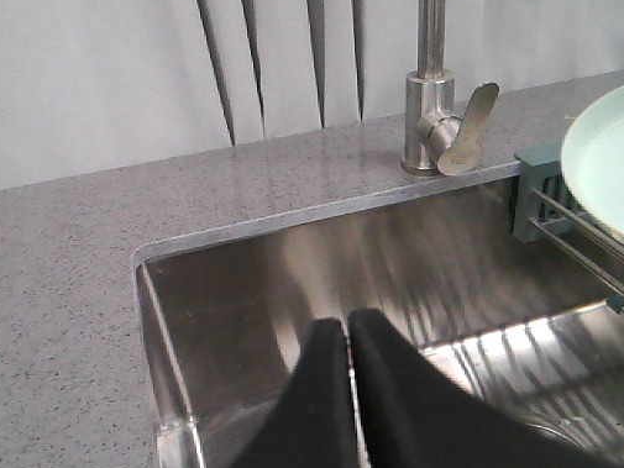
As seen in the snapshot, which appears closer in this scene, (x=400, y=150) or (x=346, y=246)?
(x=346, y=246)

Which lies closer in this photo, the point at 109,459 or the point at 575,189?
the point at 109,459

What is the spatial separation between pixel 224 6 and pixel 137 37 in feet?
0.30

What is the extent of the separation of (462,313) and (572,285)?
0.11 metres

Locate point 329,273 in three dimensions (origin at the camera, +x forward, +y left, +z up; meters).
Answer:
(0.571, -0.016, -0.037)

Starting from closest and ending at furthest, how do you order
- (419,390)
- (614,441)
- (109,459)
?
(419,390)
(109,459)
(614,441)

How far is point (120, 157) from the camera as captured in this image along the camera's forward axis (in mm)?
651

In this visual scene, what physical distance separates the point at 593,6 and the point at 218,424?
2.069 feet

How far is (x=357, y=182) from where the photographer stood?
58.5 centimetres

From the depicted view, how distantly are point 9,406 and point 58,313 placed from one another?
88 millimetres

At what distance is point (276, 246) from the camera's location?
0.55 m

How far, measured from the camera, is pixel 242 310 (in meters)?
0.56

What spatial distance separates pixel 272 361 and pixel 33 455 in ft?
0.92

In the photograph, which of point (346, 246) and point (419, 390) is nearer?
point (419, 390)

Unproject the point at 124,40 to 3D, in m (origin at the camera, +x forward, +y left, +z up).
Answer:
(0.596, 0.186, 0.192)

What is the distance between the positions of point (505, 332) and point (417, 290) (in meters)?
0.11

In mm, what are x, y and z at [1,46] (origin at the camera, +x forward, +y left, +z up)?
(565, 291, 177)

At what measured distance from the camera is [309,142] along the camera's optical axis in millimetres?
669

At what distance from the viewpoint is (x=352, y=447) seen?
3.01 inches

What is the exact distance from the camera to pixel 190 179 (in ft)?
2.01

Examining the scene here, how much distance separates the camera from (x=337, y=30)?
64.6 cm

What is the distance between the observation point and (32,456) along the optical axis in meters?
0.34

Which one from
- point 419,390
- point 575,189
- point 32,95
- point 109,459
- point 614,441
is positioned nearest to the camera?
point 419,390
